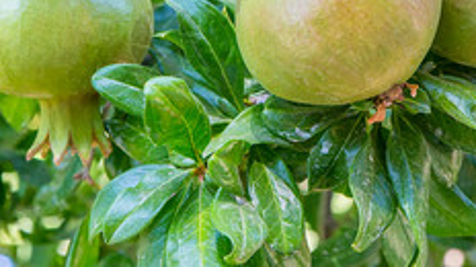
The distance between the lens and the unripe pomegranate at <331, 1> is 0.460 m.
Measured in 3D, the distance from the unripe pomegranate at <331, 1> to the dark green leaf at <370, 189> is 0.081 m.
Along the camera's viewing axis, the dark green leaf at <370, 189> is 0.497 m out.
